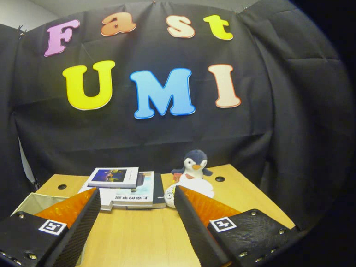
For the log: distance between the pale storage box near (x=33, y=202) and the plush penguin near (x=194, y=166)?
66.9 centimetres
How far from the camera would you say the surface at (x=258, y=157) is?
92.9 centimetres
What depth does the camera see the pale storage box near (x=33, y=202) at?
29.5 centimetres
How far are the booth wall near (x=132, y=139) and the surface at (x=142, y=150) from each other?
9.4 centimetres
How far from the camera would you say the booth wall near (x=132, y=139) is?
84.8 centimetres
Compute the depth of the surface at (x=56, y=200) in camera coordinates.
33.1 centimetres
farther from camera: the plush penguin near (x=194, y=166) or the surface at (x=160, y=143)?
the surface at (x=160, y=143)
